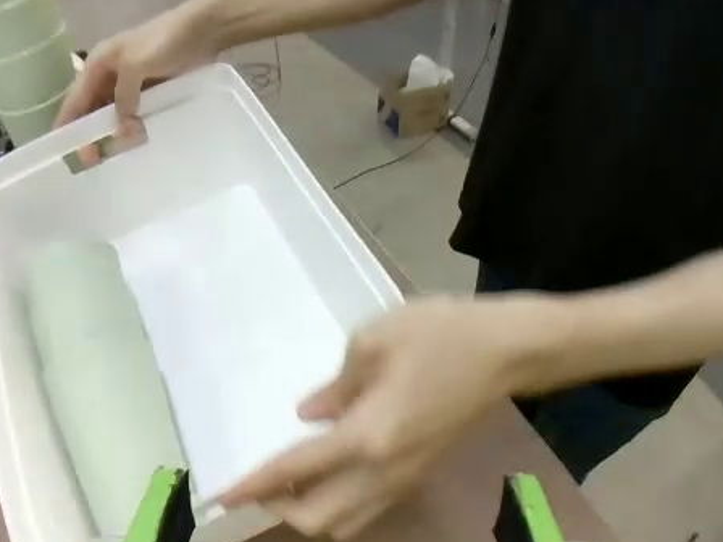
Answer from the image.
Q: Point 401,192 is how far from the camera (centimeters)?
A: About 223 centimeters
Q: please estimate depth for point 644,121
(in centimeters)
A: About 43 centimeters
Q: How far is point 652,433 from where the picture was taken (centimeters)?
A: About 155 centimeters
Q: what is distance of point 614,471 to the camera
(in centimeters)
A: About 147 centimeters
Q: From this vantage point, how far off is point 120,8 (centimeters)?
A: About 387 centimeters
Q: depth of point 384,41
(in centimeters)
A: About 326 centimeters
